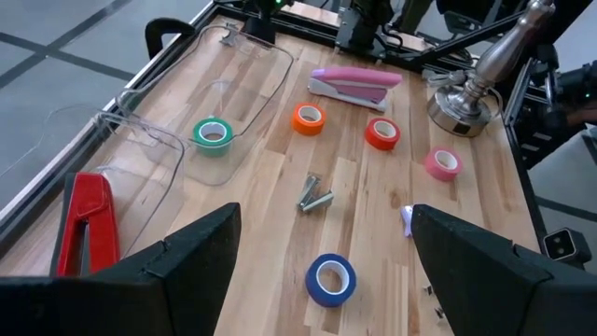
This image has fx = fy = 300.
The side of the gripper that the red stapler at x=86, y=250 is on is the left.
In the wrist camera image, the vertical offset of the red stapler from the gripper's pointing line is 14 cm down.
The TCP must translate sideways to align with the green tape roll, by 15 cm left.
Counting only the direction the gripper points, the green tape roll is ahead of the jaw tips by 38 cm.
